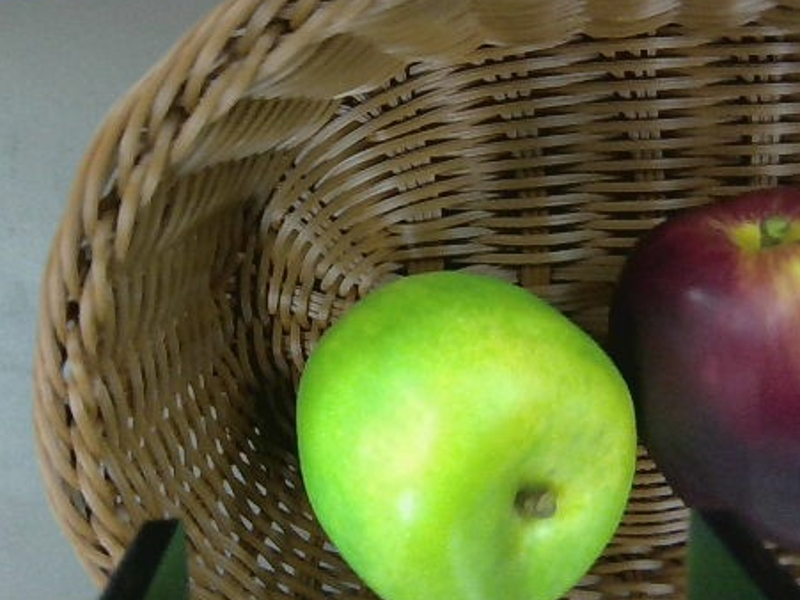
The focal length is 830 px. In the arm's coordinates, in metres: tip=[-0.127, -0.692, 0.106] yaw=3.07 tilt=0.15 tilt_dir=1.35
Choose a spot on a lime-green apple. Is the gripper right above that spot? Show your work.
Lime-green apple: at (412, 368)
Going straight down, the gripper lands at: (415, 338)
Error right in the picture ~ -0.002 m
Error up in the picture ~ 0.020 m (measured parallel to the ground, though from here the point appears below the landing spot)
Picture right, in the arm's axes = (cos(yaw), sin(yaw)) = (cos(3.07), sin(3.07)) = (-0.997, 0.072)
Picture up, in the arm's axes = (-sin(yaw), cos(yaw)) = (-0.072, -0.997)
Move = error right * picture right + error up * picture up = -0.002 * (-0.997, 0.072) + 0.020 * (-0.072, -0.997) = (0.001, -0.020) m
Target = tip + move = (-0.127, -0.692) + (0.001, -0.020) = (-0.126, -0.712) m
Distance to move = sqrt(0.001**2 + (-0.020)**2) = 0.02002 m
Lined up (within 0.02 m)? 0.02002 >= 0.02, so no
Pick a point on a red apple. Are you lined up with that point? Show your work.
Red apple: at (776, 307)
Going straight down, the gripper lands at: (415, 338)
Error right in the picture ~ 0.079 m
Error up in the picture ~ 0.033 m
Picture right, in the arm's axes = (cos(yaw), sin(yaw)) = (cos(3.07), sin(3.07)) = (-0.997, 0.072)
Picture up, in the arm's axes = (-sin(yaw), cos(yaw)) = (-0.072, -0.997)
Move = error right * picture right + error up * picture up = 0.079 * (-0.997, 0.072) + 0.033 * (-0.072, -0.997) = (-0.081, -0.027) m
Target = tip + move = (-0.127, -0.692) + (-0.081, -0.027) = (-0.208, -0.719) m
Distance to move = sqrt((-0.081)**2 + (-0.027)**2) = 0.085 m
Lined up (within 0.02 m)? 0.085 >= 0.02, so no
